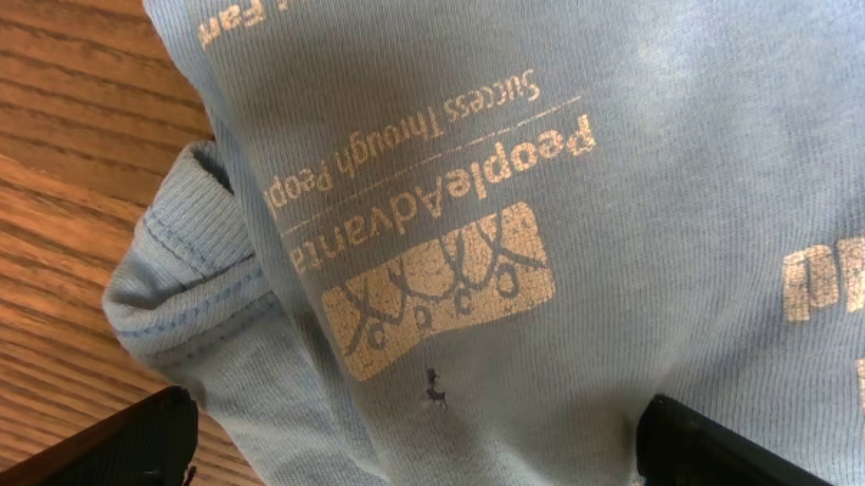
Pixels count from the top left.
Sideways distance, fingertips to the fabric located at (515, 220)?
right by 0.018 m
In the eye-in-hand camera, how far vertically is the fabric located at (515, 220) from the gripper's approach line?
up by 0.041 m
Along the line the hand is pointing, how far ahead of the fingertips does the fabric located at (515, 220) lie?
0.006 m
